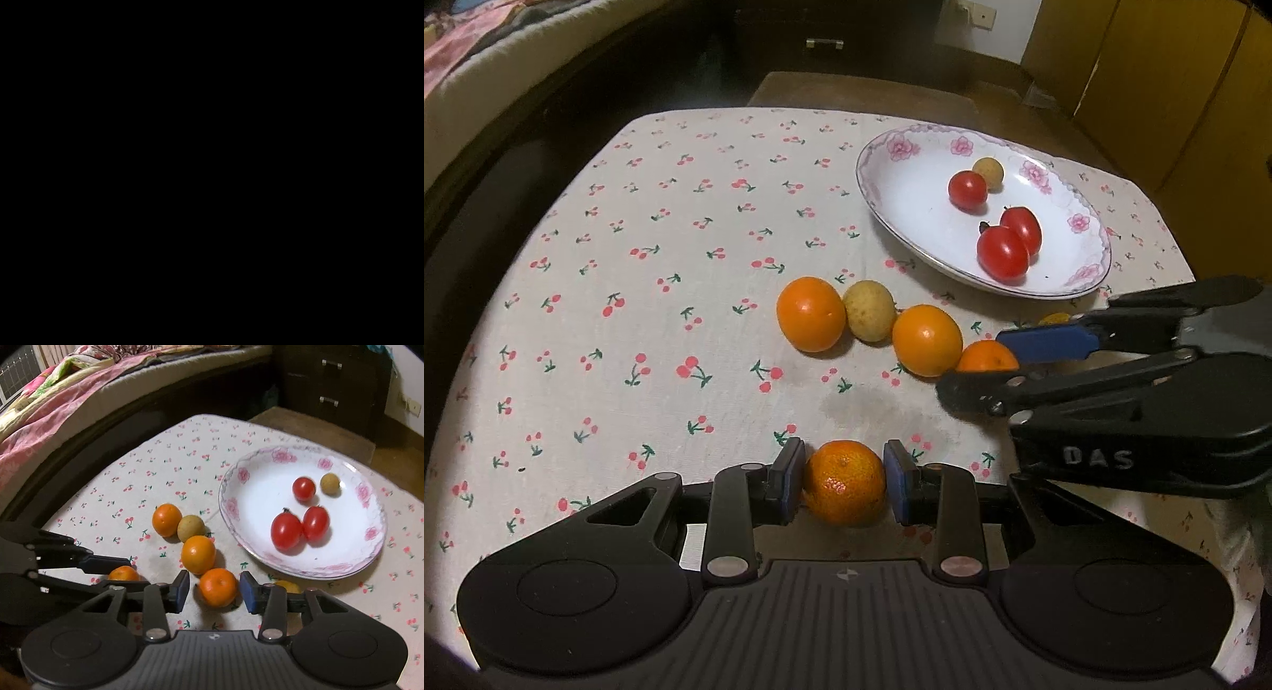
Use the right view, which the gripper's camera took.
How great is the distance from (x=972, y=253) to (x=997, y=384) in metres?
0.121

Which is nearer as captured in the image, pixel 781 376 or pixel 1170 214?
pixel 781 376

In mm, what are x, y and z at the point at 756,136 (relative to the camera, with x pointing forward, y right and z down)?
(301, -80, -193)

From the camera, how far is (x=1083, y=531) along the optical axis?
6.4 cm

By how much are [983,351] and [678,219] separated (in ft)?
0.676

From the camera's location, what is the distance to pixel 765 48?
2.475ft

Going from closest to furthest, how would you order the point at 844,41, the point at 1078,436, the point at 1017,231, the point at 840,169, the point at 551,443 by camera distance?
the point at 1078,436 → the point at 551,443 → the point at 1017,231 → the point at 840,169 → the point at 844,41

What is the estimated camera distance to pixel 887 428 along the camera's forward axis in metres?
0.183

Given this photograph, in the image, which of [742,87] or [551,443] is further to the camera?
[742,87]

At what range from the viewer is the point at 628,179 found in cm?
25.6

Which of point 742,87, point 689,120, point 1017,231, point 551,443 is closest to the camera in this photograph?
point 551,443

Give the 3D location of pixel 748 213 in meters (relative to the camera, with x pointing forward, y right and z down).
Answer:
(0.247, -0.066, -0.097)

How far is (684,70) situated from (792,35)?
33.3 centimetres

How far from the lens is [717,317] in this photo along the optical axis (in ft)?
0.660

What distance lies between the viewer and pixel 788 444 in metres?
0.144

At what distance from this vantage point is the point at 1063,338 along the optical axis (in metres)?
0.164

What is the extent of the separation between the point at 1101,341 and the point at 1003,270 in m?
0.081

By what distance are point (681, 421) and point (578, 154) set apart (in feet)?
1.147

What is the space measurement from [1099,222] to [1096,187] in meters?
0.135

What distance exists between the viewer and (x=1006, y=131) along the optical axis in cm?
93.6

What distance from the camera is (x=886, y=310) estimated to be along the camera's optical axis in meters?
0.191

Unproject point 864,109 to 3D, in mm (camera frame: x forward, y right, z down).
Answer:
(372, 18, -271)
